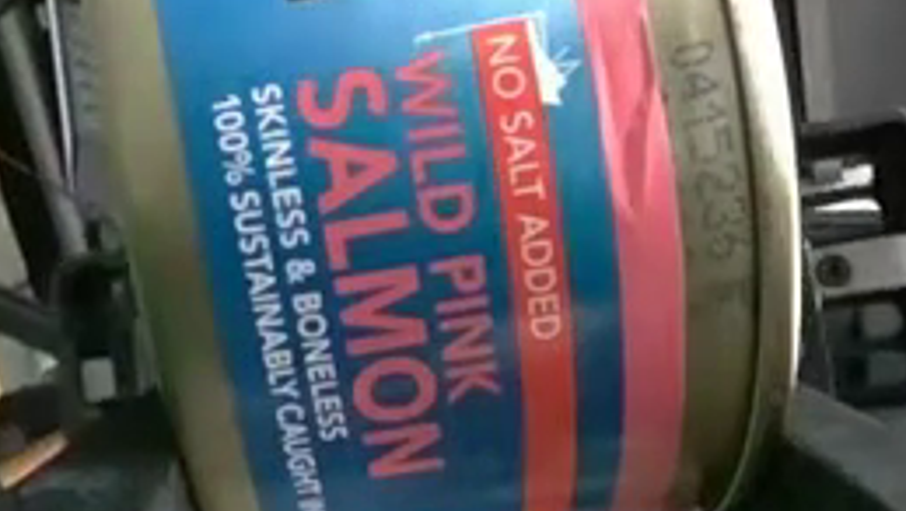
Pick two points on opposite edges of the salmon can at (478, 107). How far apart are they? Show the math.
Physical span ≈ 4.5 cm
Edge pixels: (117, 173), (778, 53)
Apparent span = √((778 - 117)² + (173 - 53)²) = 672 px
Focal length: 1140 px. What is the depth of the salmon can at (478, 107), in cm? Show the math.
Distance = focal length × physical span / apparent span = 1140 × 4.5 / 672 = 7.6 cm
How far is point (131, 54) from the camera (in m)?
0.077
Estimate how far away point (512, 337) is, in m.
0.079
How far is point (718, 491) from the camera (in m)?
0.086
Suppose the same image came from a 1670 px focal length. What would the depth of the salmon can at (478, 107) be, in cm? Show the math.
Distance = focal length × physical span / apparent span = 1670 × 4.5 / 672 = 11.2 cm
